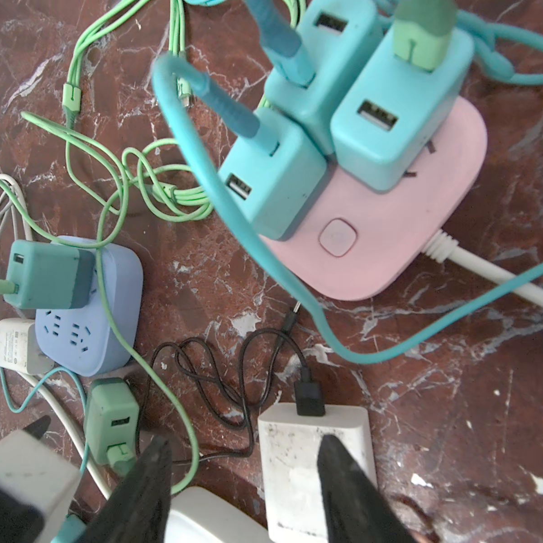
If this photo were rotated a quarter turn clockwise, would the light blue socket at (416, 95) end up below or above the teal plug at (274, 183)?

Below.

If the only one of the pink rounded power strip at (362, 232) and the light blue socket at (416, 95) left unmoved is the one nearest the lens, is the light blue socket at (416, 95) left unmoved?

Yes.

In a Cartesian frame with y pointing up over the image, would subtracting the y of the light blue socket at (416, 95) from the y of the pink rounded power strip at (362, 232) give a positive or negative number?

Negative.

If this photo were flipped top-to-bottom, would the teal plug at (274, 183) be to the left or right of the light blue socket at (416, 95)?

Left.

